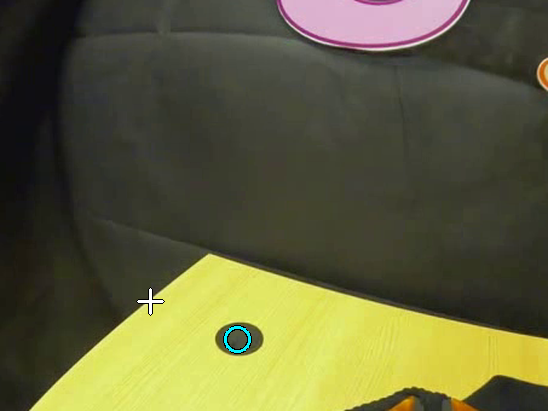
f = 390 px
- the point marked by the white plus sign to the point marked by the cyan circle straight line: 12.9 cm
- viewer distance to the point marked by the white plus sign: 43.8 cm
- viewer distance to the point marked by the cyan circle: 38.1 cm
